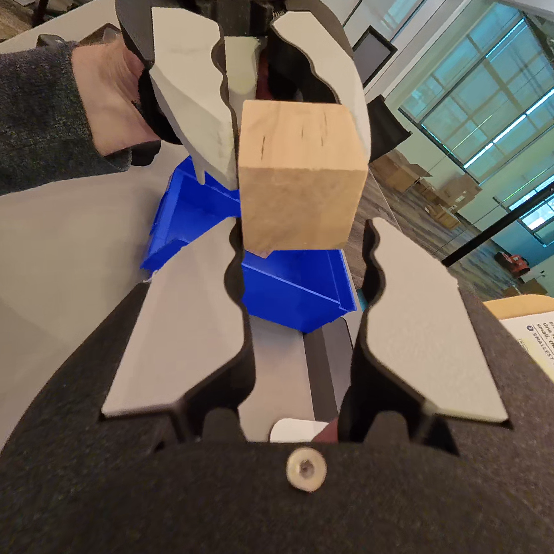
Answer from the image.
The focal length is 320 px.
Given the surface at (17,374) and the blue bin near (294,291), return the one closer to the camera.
surface at (17,374)
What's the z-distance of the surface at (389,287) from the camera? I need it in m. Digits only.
0.088
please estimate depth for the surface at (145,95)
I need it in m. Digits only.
0.143
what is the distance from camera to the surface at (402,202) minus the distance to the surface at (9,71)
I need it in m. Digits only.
4.311
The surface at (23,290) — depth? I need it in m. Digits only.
0.343
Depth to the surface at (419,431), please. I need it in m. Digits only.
0.066
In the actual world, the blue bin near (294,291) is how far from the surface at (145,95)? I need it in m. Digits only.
0.325
